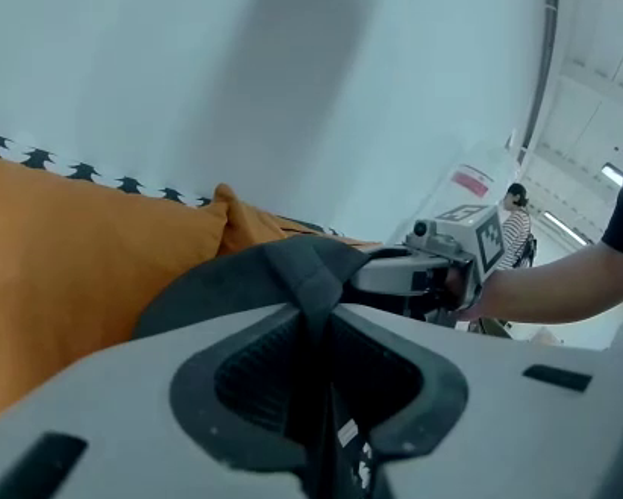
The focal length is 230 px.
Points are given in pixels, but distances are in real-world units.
Measured point to point, the spot at pixel (425, 194) and the spot at pixel (478, 28) are 70.9 cm apart.
The spot at pixel (435, 61) appears at a camera distance of 44.7 cm.
The estimated depth of the spot at pixel (478, 28) from the camera is 43.5 cm.
The z-distance from the camera to the spot at pixel (256, 8) is 19.6 cm.
Taking depth into account, the spot at pixel (497, 185) and the spot at pixel (256, 8) are 106.4 cm apart.
The Euclidean distance from the spot at pixel (463, 65) to the spot at pixel (435, 61) measures 20.4 cm.
Taking the spot at pixel (250, 185) as the reference, the spot at pixel (463, 65) is farther away by 10.9 cm.
